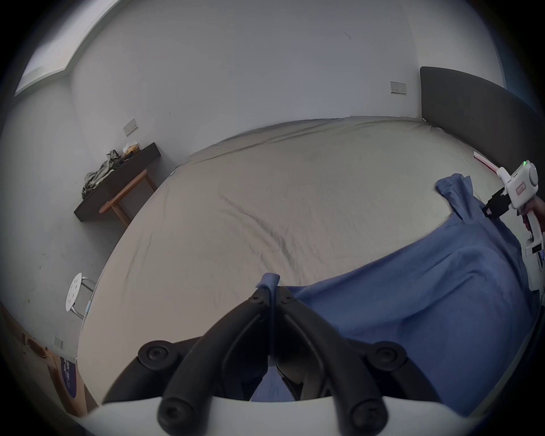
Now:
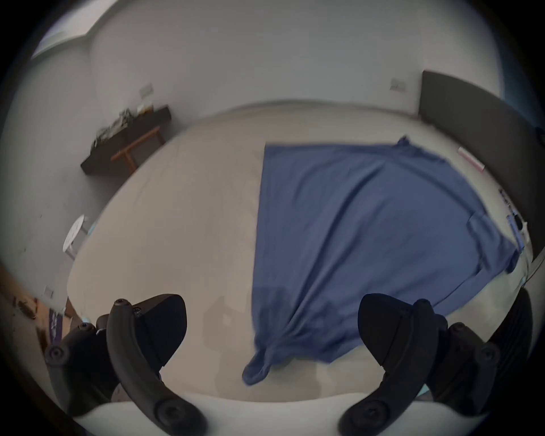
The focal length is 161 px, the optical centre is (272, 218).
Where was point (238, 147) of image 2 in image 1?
[235, 210]
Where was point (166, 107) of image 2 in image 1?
[153, 145]
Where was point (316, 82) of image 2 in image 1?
[313, 99]
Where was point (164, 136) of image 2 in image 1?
[155, 179]
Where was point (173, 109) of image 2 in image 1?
[161, 146]
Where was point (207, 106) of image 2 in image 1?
[196, 140]
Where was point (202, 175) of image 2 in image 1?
[195, 266]
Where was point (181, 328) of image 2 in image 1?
on the gripper
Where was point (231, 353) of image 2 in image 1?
out of view
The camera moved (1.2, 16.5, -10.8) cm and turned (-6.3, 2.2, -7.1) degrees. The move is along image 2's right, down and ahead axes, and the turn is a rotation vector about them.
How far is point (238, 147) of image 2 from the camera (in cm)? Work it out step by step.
Match in image 1: (235, 210)
Lens distortion: too large to triangulate
Depth by eye ≈ 51.3 cm
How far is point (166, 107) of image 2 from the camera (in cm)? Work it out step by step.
Match in image 1: (153, 145)
Lens distortion: too large to triangulate
Depth by eye ≈ 100.7 cm
